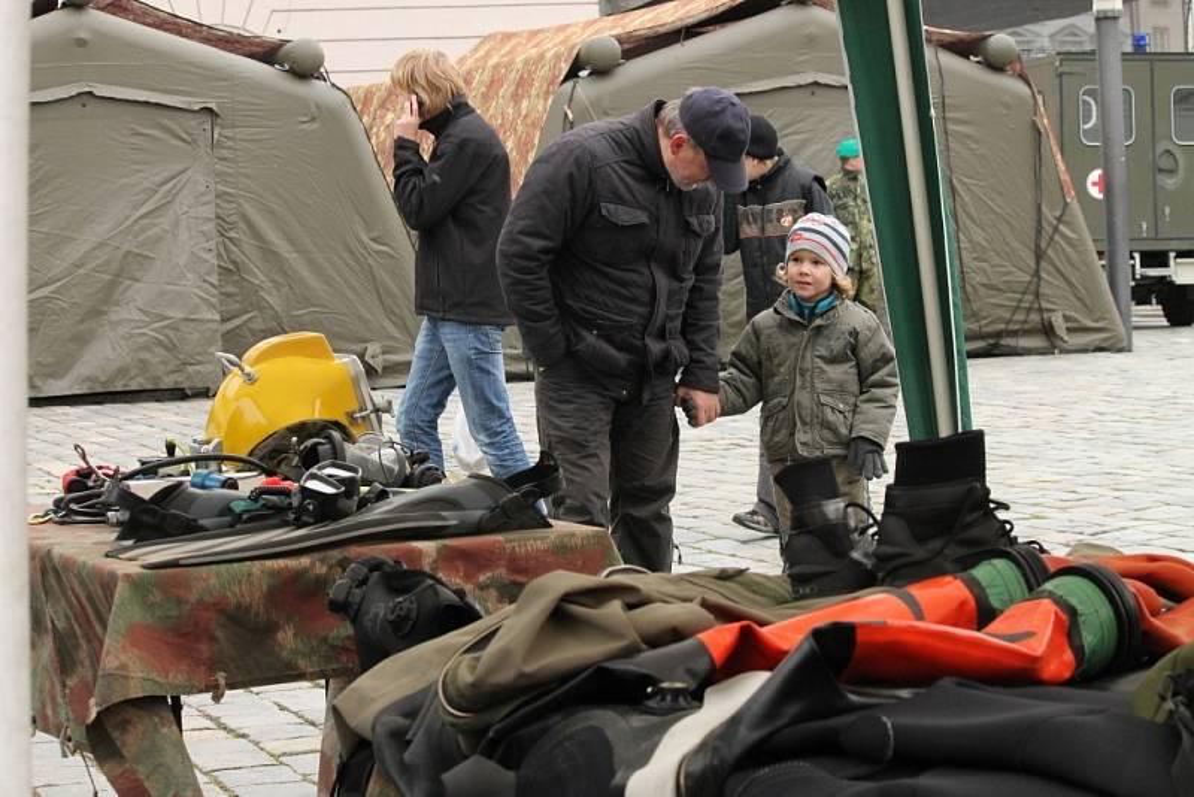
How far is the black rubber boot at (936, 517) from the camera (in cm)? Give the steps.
Edges: (945, 436), (945, 574)
Physical size ≈ 20.2 cm
Apparent size = 574 − 436 = 138 px
Focal length ≈ 2820 px
Distance from the camera = focal length × physical size ÷ apparent size = 2820 × 20.2 ÷ 138 = 412.8 cm
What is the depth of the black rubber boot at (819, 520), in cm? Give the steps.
Edges: (825, 459), (825, 597)
Physical size ≈ 21.0 cm
Apparent size = 597 − 459 = 138 px
Distance from the camera = focal length × physical size ÷ apparent size = 2820 × 21.0 ÷ 138 = 429.1 cm
